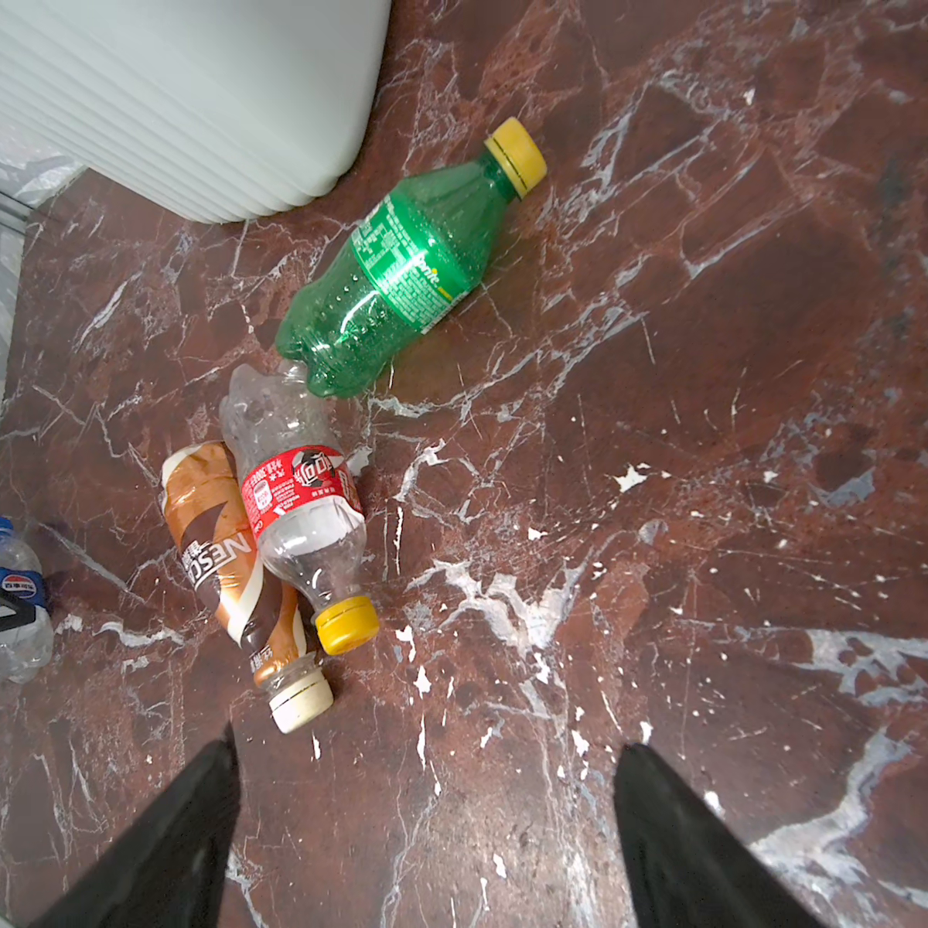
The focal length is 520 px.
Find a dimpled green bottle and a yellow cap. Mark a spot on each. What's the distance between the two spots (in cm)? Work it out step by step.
Dimpled green bottle: at (415, 256), depth: about 24.8 cm
Yellow cap: at (508, 143), depth: about 24.2 cm
Difference across the image: about 6.4 cm
Depth difference = 24.8 - 24.2 = 0.6 cm
Straight-line distance = sqrt(difference across the image^2 + depth difference^2) = sqrt(6.4^2 + 0.6^2) = 6.4 cm
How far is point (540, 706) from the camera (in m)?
0.240
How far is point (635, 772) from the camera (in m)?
0.086
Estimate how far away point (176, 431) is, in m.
0.427
